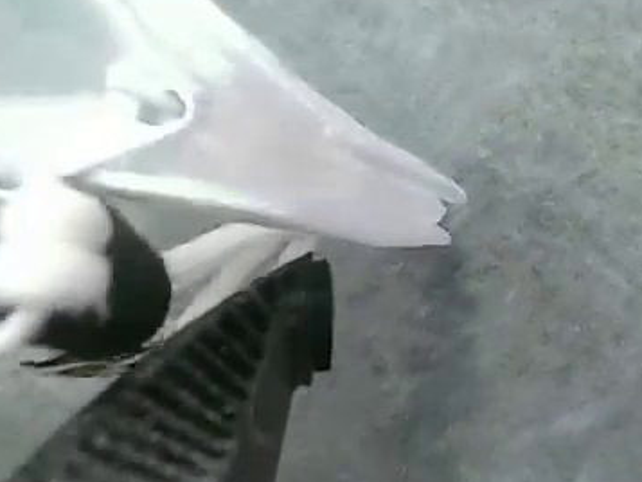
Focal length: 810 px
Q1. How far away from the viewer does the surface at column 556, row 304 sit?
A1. Somewhere near 11.3in.

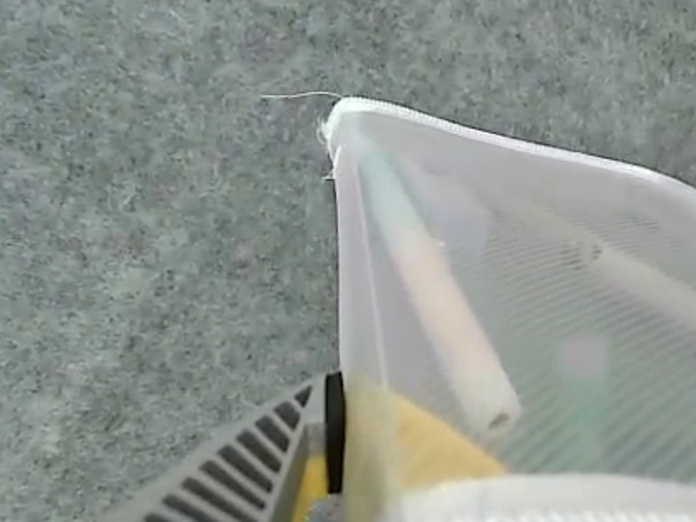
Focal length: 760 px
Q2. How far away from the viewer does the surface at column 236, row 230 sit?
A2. Somewhere near 10.7in.

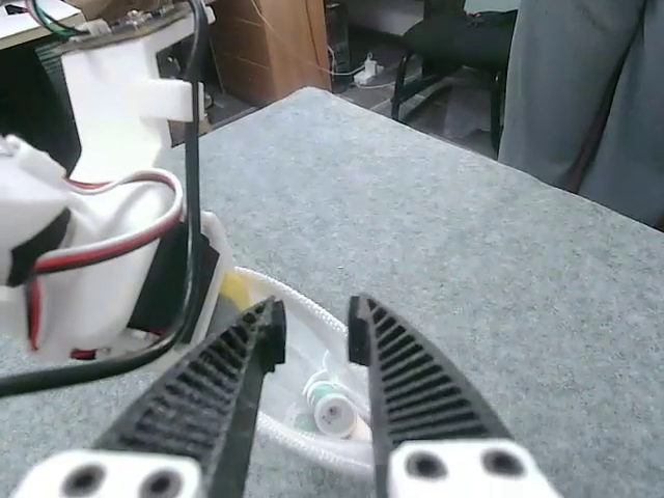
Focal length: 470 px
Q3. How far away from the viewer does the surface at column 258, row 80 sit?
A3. Somewhere near 70.3in.

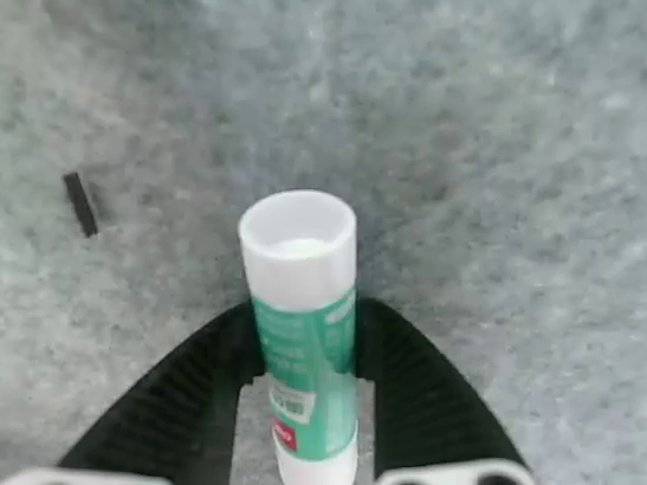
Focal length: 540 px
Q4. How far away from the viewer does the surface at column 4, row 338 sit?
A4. Somewhere near 4.9in.

